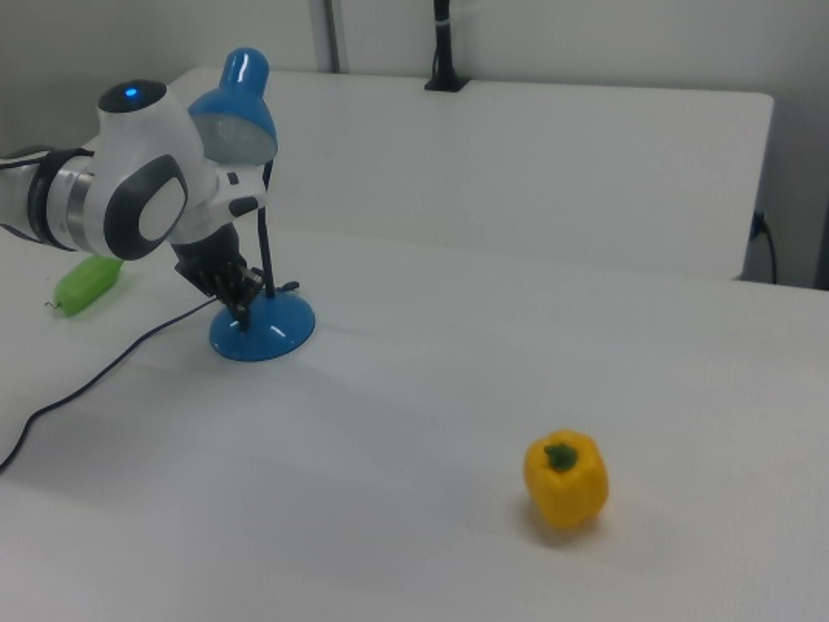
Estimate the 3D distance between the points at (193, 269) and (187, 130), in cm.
18.4
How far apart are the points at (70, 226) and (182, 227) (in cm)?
13.6
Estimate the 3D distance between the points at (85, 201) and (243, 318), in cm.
33.2
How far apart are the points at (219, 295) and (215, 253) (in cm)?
10.4
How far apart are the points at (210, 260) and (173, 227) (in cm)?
6.8
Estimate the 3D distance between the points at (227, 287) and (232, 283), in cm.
1.1
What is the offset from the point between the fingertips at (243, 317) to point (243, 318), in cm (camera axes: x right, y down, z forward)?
0.1, 0.1, -1.3
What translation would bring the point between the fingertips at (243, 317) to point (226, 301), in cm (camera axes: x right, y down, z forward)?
-1.7, -2.1, -3.6
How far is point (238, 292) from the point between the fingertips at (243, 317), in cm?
5.1
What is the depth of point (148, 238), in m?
0.914
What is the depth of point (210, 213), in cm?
100.6
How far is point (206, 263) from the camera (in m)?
1.056
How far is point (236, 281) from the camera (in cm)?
110.0
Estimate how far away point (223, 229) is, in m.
1.046
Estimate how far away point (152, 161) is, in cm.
91.5
